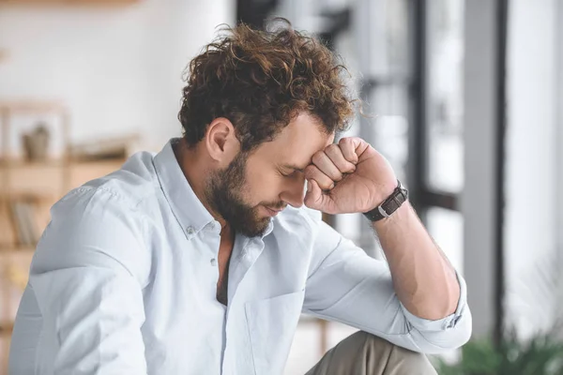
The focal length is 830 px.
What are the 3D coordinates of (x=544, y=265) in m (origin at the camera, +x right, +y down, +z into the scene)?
(0.84, 0.25, 2.63)

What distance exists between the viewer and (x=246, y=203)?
163 cm

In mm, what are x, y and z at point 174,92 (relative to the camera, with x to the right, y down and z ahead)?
(-610, -541, 4703)

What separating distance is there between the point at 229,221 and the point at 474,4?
1.56 m

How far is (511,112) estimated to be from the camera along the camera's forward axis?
8.83 feet

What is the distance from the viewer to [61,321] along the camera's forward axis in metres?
1.31

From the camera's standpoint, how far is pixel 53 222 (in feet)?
4.69

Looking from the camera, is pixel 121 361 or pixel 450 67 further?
pixel 450 67

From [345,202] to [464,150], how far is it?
1.37 m

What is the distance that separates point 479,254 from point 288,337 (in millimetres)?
1333

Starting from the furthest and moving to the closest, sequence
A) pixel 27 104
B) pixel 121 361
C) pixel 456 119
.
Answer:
pixel 27 104 → pixel 456 119 → pixel 121 361

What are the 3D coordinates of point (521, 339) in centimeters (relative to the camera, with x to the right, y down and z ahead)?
(75, 48, 260)

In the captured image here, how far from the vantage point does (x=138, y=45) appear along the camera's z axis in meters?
4.64

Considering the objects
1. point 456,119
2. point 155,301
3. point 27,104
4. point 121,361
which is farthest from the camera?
point 27,104

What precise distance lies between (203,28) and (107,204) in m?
3.43

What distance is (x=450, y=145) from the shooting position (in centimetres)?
377

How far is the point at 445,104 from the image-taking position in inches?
149

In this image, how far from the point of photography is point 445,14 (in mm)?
3777

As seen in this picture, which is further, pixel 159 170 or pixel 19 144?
pixel 19 144

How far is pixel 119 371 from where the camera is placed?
4.23ft

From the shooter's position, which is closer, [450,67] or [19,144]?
[450,67]

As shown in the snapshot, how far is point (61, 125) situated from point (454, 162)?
85.1 inches

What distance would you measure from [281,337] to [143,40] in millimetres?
3217
